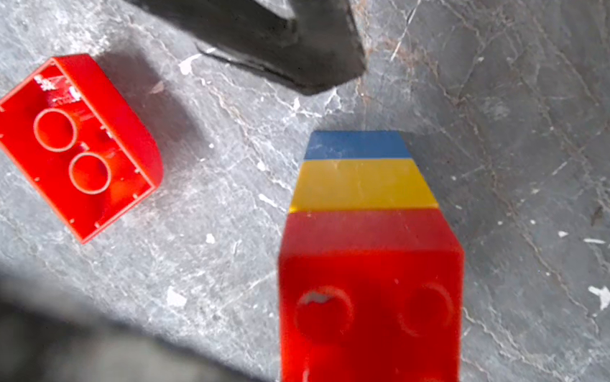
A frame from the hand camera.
Input: Has the point at [514, 301] got more than 0.12 m of space between it and the camera?
1. Yes
2. No
Output: 1.
Input: How far is the point at [595, 324] from me, looking through this camera?
1. 0.183 m
2. 0.395 m
Output: 1.
Input: How far is the point at [506, 367] to the point at [335, 301]?
1. 0.060 m
2. 0.146 m
3. 0.094 m
Output: 2.
Input: The point at [506, 367] is it farther from camera than the point at [289, 258]?
1. Yes
2. No
Output: 1.
Input: How far is the point at [335, 301] from where the picture was taken?
1. 0.038 m
2. 0.080 m
Output: 2.
Input: How far away does the point at [532, 278] sit from the point where this was shot?
1. 0.180 m
2. 0.104 m
Output: 1.
Input: So how far away from us is the point at [21, 62] in this picture?
1. 0.180 m
2. 0.086 m
3. 0.042 m
4. 0.374 m
Output: 1.
